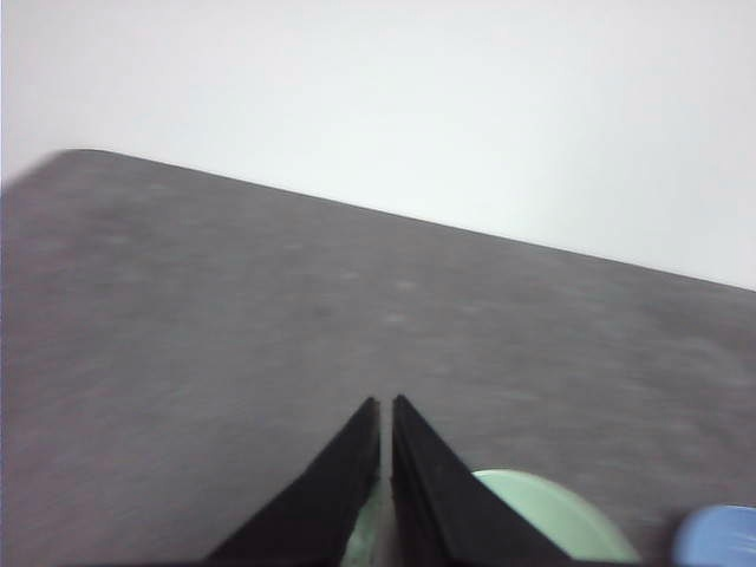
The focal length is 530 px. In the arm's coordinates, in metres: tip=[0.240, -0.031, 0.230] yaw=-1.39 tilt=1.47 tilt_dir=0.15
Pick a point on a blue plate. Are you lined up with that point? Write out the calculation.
Blue plate: at (721, 539)
Where the gripper would land if lowered vertically: below the picture
Offset right in the picture: about 0.309 m
Offset up in the picture: about 0.176 m
Picture right, in the arm's axes = (cos(yaw), sin(yaw)) = (cos(-1.39), sin(-1.39)) = (0.180, -0.984)
Picture up, in the arm's axes = (-sin(yaw), cos(yaw)) = (0.984, 0.180)
Move = offset right * picture right + offset up * picture up = 0.309 * (0.180, -0.984) + 0.176 * (0.984, 0.180) = (0.229, -0.272) m
Goal = tip + move = (0.240, -0.031) + (0.229, -0.272) = (0.469, -0.303) m
Length of the move = sqrt(0.229^2 + (-0.272)^2) = 0.356 m
Lined up (within 0.02 m)? 0.356 >= 0.02, so no
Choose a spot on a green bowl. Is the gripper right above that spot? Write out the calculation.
Green bowl: at (545, 519)
Where the gripper would land if lowered vertically: below the picture
Offset right in the picture: about 0.143 m
Offset up in the picture: about 0.136 m
Picture right, in the arm's axes = (cos(yaw), sin(yaw)) = (cos(-1.39), sin(-1.39)) = (0.180, -0.984)
Picture up, in the arm's axes = (-sin(yaw), cos(yaw)) = (0.984, 0.180)
Move = offset right * picture right + offset up * picture up = 0.143 * (0.180, -0.984) + 0.136 * (0.984, 0.180) = (0.160, -0.116) m
Goal = tip + move = (0.240, -0.031) + (0.160, -0.116) = (0.400, -0.147) m
Length of the move = sqrt(0.160^2 + (-0.116)^2) = 0.198 m
Lined up (within 0.02 m)? 0.198 >= 0.02, so no
